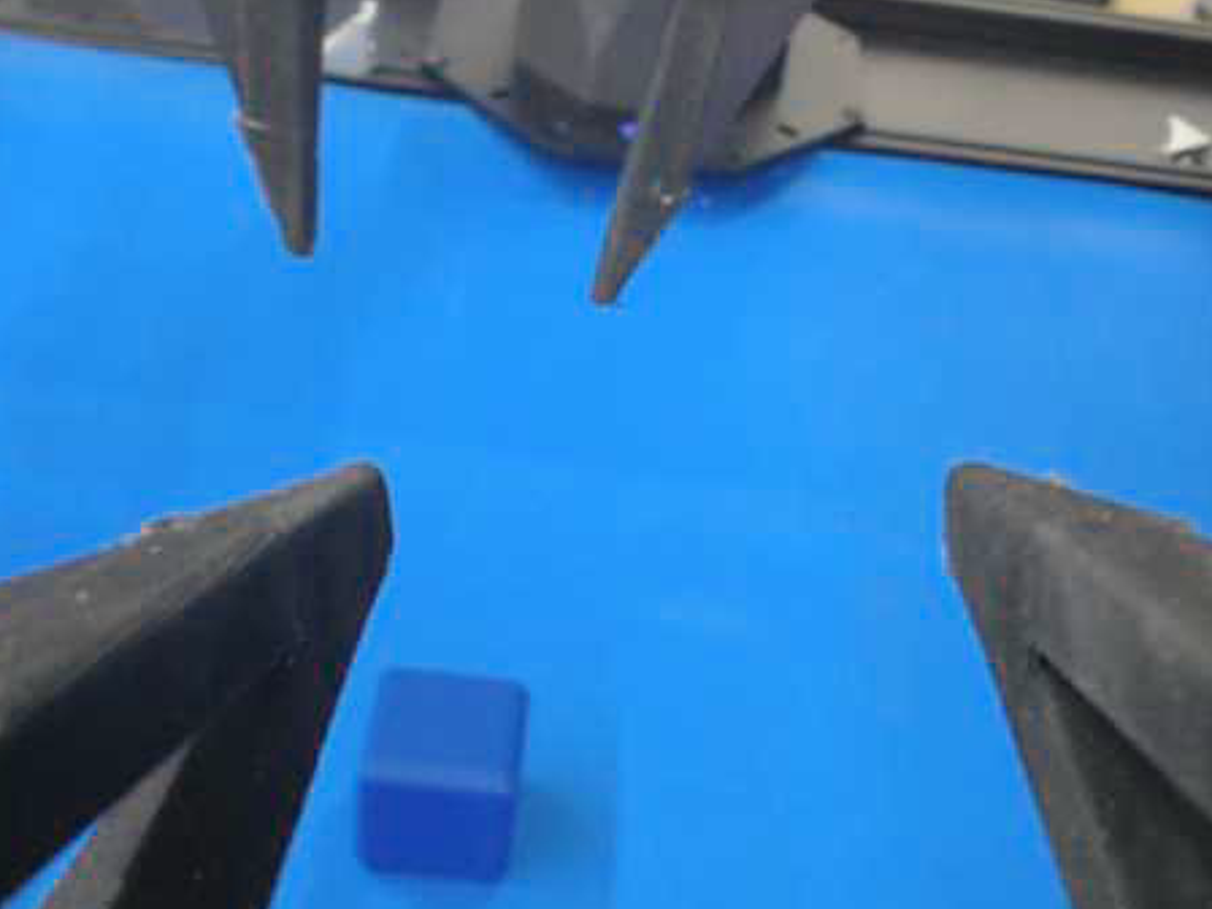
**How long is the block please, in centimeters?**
~5.5 centimeters

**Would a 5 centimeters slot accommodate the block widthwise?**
Yes

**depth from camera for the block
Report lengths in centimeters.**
~42.6 centimeters

